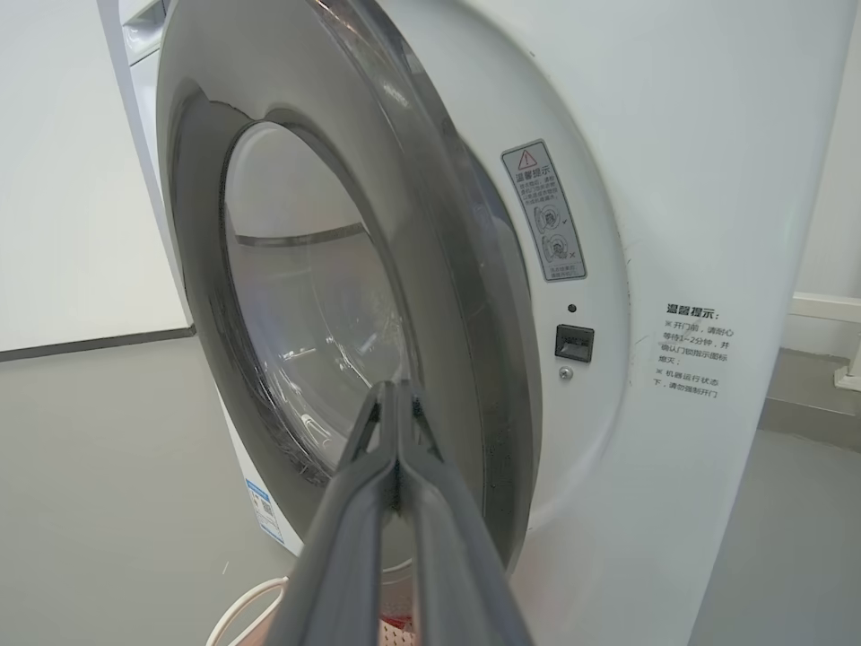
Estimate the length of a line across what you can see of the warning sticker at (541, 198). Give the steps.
Real size ≈ 8.4 cm
Edge pixels: (522, 146), (570, 278)
Apparent size = sqrt((570 - 522)^2 + (278 - 146)^2) = 140 px
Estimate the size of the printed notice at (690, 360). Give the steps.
Real size ≈ 4.8 cm
Edge pixels: (684, 395), (701, 307)
Apparent size = sqrt((701 - 684)^2 + (395 - 307)^2) = 90 px
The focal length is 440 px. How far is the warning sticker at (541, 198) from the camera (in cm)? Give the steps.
Distance from the camera = focal length * real size / apparent size = 440 * 8.4 / 140 = 26.4 cm
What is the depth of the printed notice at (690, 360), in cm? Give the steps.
Distance from the camera = focal length * real size / apparent size = 440 * 4.8 / 90 = 23.5 cm
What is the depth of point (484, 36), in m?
0.25
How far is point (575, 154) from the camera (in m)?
0.24
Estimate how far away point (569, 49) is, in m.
0.21
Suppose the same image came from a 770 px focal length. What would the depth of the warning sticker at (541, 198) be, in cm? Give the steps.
Distance from the camera = focal length * real size / apparent size = 770 * 8.4 / 140 = 46.2 cm
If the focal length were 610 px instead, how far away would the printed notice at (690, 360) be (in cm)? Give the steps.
Distance from the camera = focal length * real size / apparent size = 610 * 4.8 / 90 = 32.5 cm
